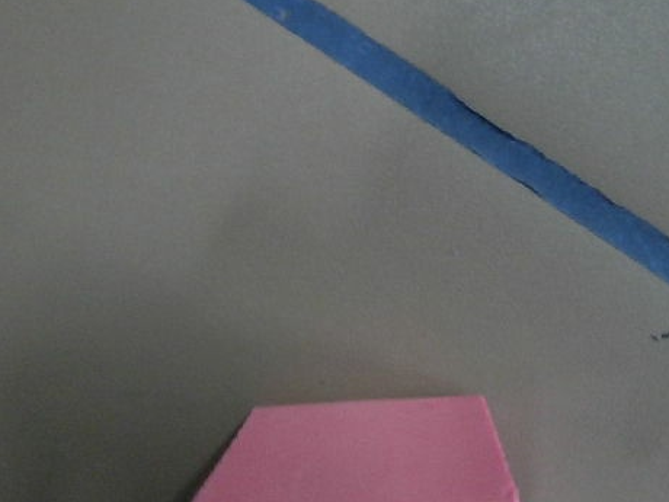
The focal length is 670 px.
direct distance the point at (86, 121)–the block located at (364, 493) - 117mm
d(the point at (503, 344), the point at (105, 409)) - 110mm
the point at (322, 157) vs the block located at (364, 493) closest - The block located at (364, 493)
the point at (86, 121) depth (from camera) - 178mm
